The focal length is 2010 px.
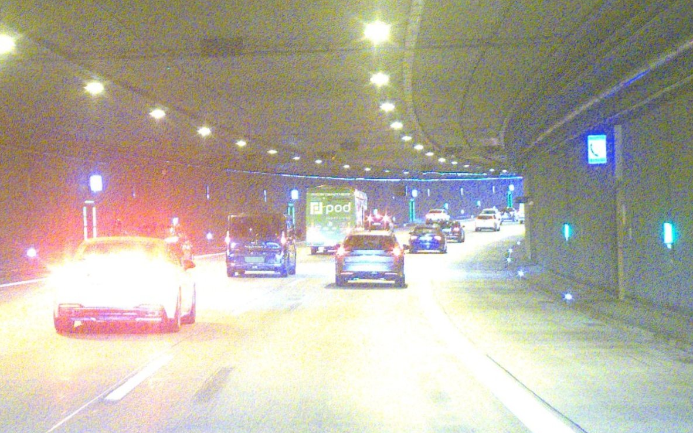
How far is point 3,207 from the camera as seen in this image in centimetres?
5648

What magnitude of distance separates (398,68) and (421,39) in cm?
691

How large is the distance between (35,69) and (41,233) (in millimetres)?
19137

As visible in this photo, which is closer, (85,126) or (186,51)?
(186,51)

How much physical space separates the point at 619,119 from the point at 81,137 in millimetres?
30099

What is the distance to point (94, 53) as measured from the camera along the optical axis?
130 ft

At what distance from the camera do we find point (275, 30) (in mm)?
36330

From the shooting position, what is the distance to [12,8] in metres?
31.6

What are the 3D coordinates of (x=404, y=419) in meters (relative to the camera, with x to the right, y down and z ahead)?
(0.46, 1.61, 15.99)

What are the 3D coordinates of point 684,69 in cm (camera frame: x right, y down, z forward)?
(544, -235, 3245)

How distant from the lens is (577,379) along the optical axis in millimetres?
20568

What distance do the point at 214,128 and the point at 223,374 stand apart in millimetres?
47537

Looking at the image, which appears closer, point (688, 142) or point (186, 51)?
point (688, 142)

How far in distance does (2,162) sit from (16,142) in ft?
3.91

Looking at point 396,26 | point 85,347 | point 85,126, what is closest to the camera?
point 85,347

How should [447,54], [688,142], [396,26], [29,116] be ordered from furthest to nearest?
1. [29,116]
2. [447,54]
3. [396,26]
4. [688,142]

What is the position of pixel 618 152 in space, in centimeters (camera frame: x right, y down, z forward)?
(540, -127, 3995)

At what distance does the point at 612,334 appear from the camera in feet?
96.6

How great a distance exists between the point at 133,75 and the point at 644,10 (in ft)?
49.8

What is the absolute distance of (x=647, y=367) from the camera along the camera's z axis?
22611 mm

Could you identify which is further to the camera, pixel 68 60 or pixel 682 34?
pixel 68 60

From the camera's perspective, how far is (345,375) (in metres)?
20.7

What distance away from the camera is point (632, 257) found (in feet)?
135
